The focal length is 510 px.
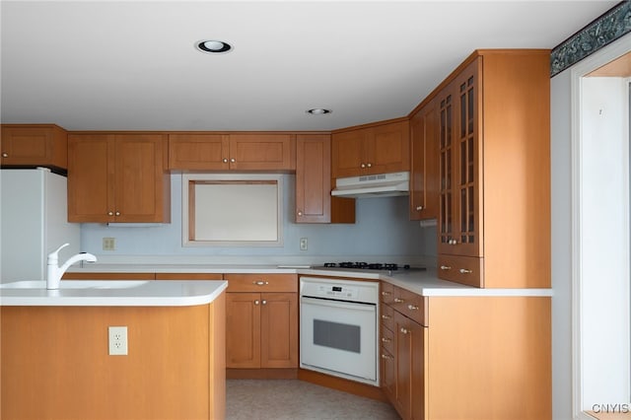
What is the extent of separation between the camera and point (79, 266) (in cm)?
440

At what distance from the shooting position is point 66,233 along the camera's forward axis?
439cm

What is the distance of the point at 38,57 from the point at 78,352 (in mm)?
1479

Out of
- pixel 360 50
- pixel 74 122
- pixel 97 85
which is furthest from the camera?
pixel 74 122

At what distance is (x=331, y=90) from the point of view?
125 inches

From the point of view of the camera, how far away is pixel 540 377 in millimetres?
2486

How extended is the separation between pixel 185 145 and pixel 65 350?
2428mm

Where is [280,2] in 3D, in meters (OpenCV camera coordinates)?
(-0.13, -0.80, 1.97)

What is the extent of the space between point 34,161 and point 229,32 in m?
2.68

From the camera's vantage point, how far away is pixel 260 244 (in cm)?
473

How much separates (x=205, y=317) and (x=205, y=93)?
1532mm

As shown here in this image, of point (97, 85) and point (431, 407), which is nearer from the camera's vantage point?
point (431, 407)

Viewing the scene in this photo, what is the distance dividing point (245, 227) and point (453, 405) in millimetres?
2720

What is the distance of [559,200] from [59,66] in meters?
2.64

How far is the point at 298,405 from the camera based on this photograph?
352cm

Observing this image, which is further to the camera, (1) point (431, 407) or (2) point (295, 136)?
(2) point (295, 136)

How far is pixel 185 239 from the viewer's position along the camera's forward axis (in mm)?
4727

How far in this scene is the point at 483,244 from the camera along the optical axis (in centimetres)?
251

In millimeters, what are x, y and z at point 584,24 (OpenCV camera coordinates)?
(1151, -796, 2188)

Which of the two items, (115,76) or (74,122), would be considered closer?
(115,76)

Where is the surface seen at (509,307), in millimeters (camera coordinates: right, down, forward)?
(952, 477, 2510)

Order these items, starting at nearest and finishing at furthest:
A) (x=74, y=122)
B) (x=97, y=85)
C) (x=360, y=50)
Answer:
(x=360, y=50)
(x=97, y=85)
(x=74, y=122)

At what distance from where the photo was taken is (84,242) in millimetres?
4734
